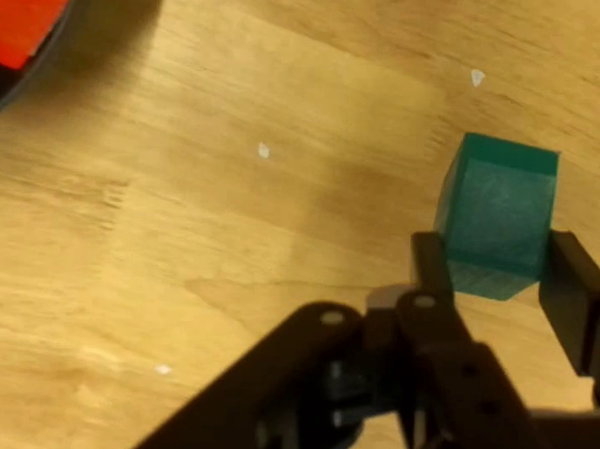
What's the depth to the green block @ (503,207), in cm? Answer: 15.8 cm.
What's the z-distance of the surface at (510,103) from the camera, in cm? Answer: 25.1 cm.
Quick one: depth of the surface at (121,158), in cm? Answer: 26.0 cm.
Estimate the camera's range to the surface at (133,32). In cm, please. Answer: 24.7 cm.
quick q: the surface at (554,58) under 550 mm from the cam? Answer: Yep.
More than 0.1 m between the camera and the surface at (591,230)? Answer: Yep.
